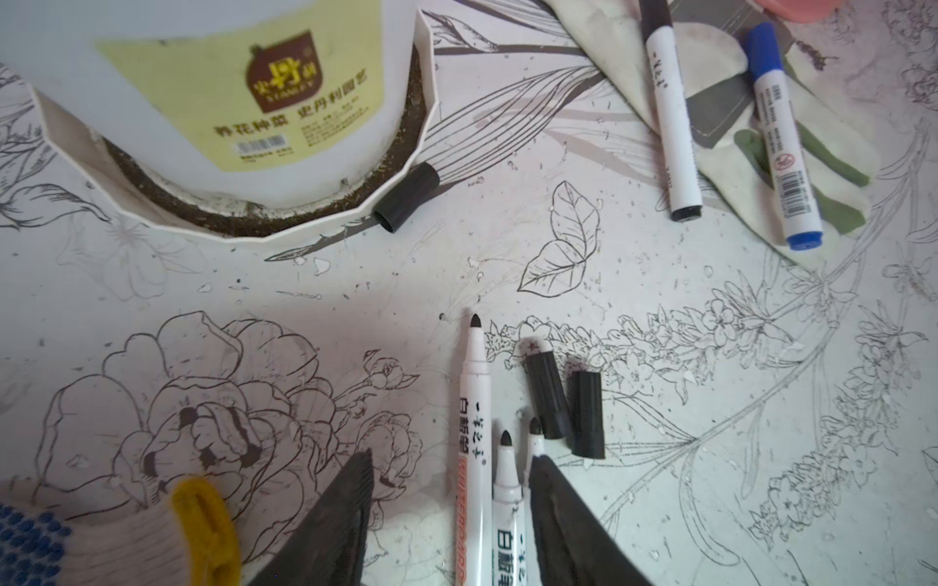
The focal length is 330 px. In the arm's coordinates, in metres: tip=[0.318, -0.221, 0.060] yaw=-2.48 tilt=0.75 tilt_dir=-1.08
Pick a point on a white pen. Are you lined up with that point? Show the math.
White pen: at (474, 483)
Where the gripper would land, going straight down: (428, 446)
Gap right in the picture ≈ 0.017 m
Gap up in the picture ≈ -0.012 m
Picture right, in the arm's axes = (cos(yaw), sin(yaw)) = (cos(-2.48), sin(-2.48)) = (-0.789, -0.614)
Picture up, in the arm's axes = (-sin(yaw), cos(yaw)) = (0.614, -0.789)
Move = gap right × picture right + gap up × picture up = 0.017 × (-0.789, -0.614) + (-0.012) × (0.614, -0.789) = (-0.021, -0.001) m
Goal = tip + move = (0.318, -0.221) + (-0.021, -0.001) = (0.297, -0.222) m
Distance to move = √((-0.021)² + (-0.001)²) = 0.021 m
Lined up (within 0.02 m)? 0.021 ≥ 0.02, so no
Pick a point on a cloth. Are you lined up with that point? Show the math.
Cloth: at (601, 23)
Where the gripper would land, going straight down: (428, 446)
Gap right in the picture ≈ 0.102 m
Gap up in the picture ≈ 0.222 m
Picture right, in the arm's axes = (cos(yaw), sin(yaw)) = (cos(-2.48), sin(-2.48)) = (-0.789, -0.614)
Picture up, in the arm's axes = (-sin(yaw), cos(yaw)) = (0.614, -0.789)
Move = gap right × picture right + gap up × picture up = 0.102 × (-0.789, -0.614) + 0.222 × (0.614, -0.789) = (0.056, -0.238) m
Goal = tip + move = (0.318, -0.221) + (0.056, -0.238) = (0.374, -0.459) m
Distance to move = √(0.056² + (-0.238)²) = 0.244 m
Lined up (within 0.02 m)? 0.244 ≥ 0.02, so no
